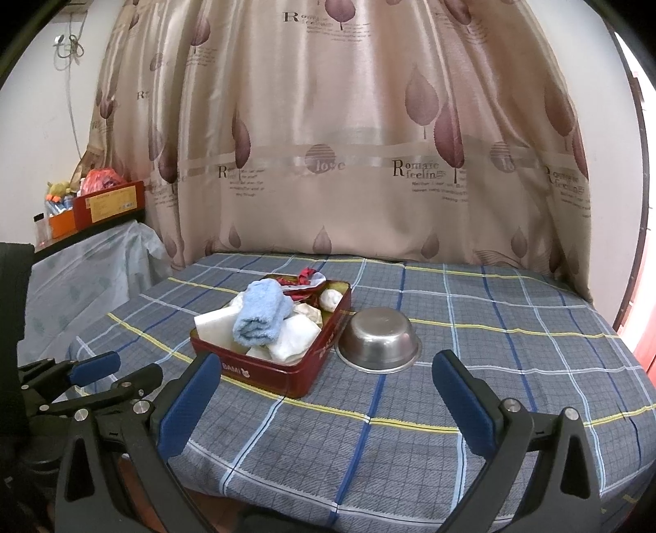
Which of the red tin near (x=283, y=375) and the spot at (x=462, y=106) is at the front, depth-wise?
red tin near (x=283, y=375)
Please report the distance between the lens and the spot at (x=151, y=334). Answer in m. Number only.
0.373
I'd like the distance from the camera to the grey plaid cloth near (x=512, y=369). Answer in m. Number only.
0.272
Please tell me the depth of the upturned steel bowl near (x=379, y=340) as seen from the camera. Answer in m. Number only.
0.316
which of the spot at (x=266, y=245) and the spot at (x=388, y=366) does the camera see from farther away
spot at (x=266, y=245)
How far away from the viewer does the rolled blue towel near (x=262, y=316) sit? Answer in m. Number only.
0.288
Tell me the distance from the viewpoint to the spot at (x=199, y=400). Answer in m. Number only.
0.080
